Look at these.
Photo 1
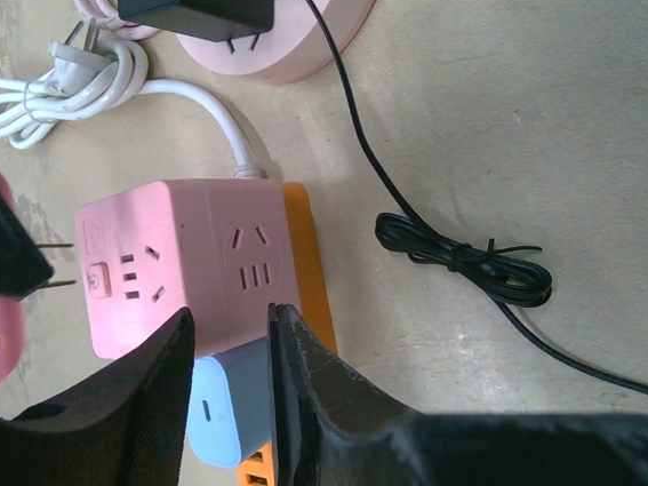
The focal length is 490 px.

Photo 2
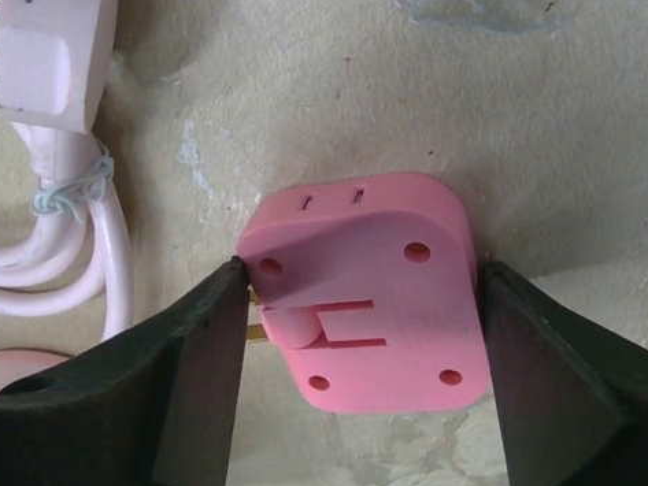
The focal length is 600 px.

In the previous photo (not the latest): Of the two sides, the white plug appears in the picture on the left.
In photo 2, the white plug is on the left.
